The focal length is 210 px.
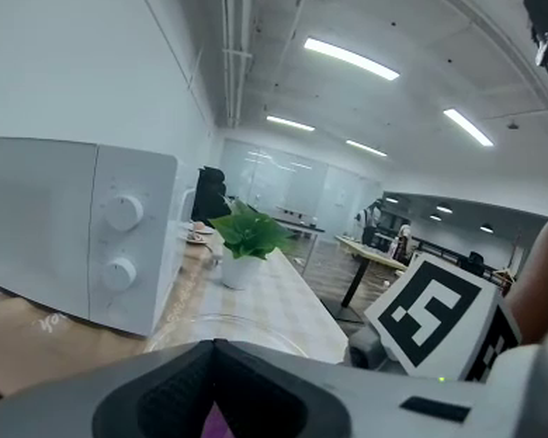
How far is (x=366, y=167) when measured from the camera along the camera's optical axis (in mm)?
5899

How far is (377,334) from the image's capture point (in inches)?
5.23

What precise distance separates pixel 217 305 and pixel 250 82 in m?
5.41

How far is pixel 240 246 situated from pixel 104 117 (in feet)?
3.87

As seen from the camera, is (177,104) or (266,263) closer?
(266,263)

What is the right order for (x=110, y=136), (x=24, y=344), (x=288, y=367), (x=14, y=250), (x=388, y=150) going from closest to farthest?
(x=288, y=367), (x=24, y=344), (x=14, y=250), (x=110, y=136), (x=388, y=150)

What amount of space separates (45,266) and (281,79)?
206.89 inches

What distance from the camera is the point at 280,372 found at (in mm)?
67

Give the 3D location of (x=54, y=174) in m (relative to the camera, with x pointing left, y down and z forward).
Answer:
(0.251, -0.062, 0.162)

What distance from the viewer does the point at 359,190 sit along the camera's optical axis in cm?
590.6

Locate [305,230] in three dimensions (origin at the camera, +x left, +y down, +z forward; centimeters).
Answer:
(-37.9, 13.9, 260.4)

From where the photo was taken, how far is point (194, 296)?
1.303 ft

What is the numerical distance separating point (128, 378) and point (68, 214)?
240 millimetres

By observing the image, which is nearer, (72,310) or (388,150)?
(72,310)

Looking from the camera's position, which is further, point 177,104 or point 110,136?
point 177,104

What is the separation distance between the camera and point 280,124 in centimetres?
555.1

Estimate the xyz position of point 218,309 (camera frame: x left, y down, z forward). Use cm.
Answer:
(10.3, 18.0, 38.5)

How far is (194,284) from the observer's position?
448mm

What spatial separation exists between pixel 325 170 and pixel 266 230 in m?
5.59

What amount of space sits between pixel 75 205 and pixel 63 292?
132mm

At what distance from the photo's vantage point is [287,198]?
18.628ft

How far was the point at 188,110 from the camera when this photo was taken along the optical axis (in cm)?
260.9

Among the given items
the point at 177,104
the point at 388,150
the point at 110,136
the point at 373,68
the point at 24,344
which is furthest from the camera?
the point at 388,150
